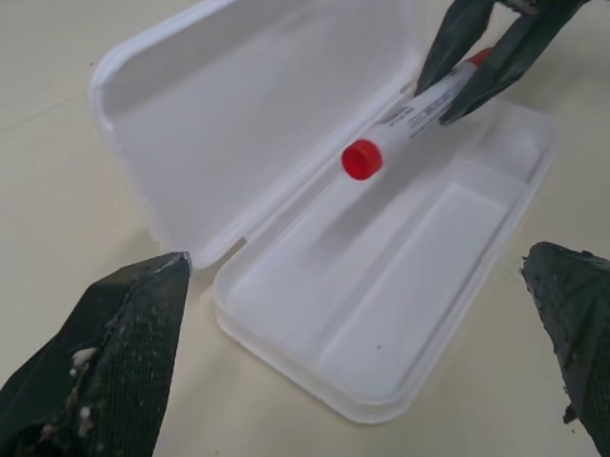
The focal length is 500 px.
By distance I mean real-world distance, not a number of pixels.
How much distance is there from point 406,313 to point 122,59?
0.14m

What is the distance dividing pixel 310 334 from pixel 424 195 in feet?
0.32

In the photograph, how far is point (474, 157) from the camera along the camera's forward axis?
268 mm

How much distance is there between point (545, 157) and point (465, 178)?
0.05 metres

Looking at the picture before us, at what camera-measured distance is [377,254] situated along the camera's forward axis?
0.765 ft

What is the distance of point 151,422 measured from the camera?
7.9cm

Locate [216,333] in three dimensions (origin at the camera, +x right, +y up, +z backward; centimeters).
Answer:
(-3.7, -4.4, -20.9)

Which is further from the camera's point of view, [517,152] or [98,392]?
[517,152]

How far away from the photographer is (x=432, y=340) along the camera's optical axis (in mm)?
202

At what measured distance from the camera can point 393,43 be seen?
0.886 ft

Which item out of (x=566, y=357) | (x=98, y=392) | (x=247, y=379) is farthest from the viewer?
(x=247, y=379)

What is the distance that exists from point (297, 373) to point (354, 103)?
140 mm

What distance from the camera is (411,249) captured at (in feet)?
0.77

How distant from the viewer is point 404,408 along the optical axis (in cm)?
18.4

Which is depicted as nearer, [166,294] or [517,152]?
[166,294]

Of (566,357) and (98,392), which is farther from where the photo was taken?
(566,357)

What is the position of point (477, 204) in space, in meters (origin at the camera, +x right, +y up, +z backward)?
(0.088, 0.012, -0.250)

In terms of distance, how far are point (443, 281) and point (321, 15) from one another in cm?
13.0

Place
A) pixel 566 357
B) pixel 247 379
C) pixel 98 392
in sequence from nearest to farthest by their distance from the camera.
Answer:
pixel 98 392
pixel 566 357
pixel 247 379

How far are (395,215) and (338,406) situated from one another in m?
0.10

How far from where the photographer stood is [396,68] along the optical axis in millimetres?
278

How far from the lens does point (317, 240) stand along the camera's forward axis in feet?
0.78

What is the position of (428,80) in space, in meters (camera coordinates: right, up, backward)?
(0.055, 0.066, -0.220)
